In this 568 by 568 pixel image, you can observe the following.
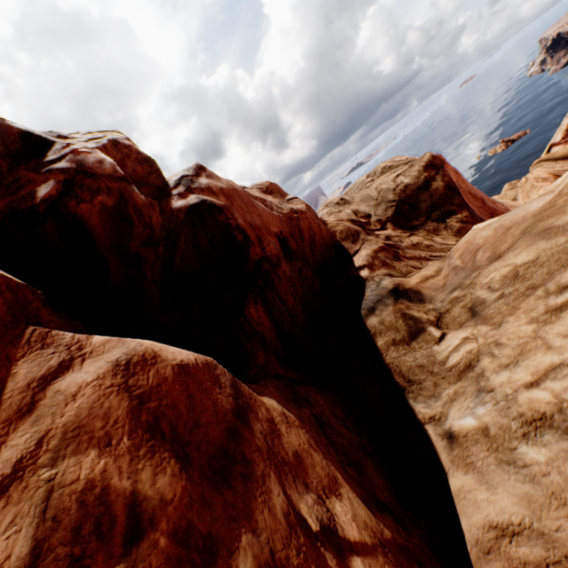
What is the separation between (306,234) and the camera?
36.1 ft

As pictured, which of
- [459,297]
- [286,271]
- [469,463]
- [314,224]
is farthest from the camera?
[314,224]

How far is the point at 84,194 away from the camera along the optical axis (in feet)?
18.3

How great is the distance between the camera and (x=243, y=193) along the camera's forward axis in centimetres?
930

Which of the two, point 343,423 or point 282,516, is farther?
point 343,423

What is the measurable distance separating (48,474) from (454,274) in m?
8.33

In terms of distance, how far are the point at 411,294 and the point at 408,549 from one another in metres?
5.59

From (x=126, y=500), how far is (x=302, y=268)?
28.8 feet

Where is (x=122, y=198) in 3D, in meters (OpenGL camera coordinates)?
(-3.56, 1.88, -6.25)

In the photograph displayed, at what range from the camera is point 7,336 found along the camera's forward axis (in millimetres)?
3178

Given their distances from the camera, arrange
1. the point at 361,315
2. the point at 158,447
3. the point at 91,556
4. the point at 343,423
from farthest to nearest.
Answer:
1. the point at 361,315
2. the point at 343,423
3. the point at 158,447
4. the point at 91,556

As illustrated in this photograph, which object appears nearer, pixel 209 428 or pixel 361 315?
pixel 209 428

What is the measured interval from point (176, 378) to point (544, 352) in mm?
5003

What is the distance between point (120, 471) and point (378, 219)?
46.1 ft

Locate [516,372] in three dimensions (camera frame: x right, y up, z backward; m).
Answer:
(3.50, -1.33, -4.29)

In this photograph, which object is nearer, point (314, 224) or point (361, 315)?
point (361, 315)

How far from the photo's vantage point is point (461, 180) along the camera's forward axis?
47.4ft

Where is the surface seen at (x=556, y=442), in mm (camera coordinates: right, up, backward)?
(3277, -1902, -3410)

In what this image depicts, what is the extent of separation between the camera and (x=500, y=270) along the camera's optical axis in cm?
585

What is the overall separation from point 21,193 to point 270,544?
6665mm

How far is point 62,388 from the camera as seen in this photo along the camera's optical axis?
8.98 ft

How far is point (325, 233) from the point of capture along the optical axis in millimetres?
12281

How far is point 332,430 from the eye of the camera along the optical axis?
196 inches
